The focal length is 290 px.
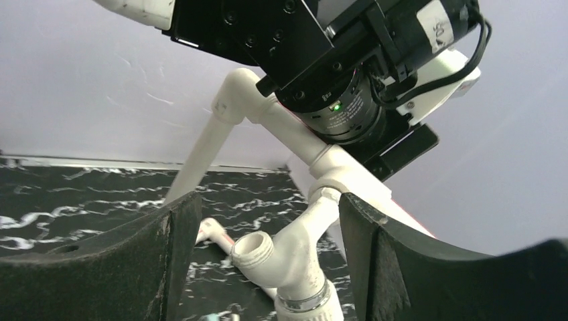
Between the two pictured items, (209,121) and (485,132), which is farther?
(485,132)

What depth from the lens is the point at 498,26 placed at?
59.1cm

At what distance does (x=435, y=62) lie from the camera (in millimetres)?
228

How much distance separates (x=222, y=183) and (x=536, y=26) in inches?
29.10

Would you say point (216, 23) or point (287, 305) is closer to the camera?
point (216, 23)

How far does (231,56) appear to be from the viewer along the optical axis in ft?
0.486

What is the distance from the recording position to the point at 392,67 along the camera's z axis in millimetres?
174

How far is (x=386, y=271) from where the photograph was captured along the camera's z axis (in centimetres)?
8.1

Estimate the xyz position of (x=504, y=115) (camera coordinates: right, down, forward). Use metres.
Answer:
(0.447, -0.098, 0.584)

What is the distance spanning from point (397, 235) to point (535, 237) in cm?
64.3

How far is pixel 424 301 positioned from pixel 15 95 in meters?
0.647

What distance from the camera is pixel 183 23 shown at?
0.442ft

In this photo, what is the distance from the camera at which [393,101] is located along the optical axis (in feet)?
0.751

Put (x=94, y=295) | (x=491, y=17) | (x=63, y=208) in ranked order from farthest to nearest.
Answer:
(x=491, y=17) > (x=63, y=208) > (x=94, y=295)

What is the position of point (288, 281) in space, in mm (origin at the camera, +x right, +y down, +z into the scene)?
(2, 59, 144)

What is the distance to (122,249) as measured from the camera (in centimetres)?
7.6

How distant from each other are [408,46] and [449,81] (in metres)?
0.077

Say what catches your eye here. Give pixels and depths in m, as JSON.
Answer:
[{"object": "white faucet", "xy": [302, 247], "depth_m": 0.152}]
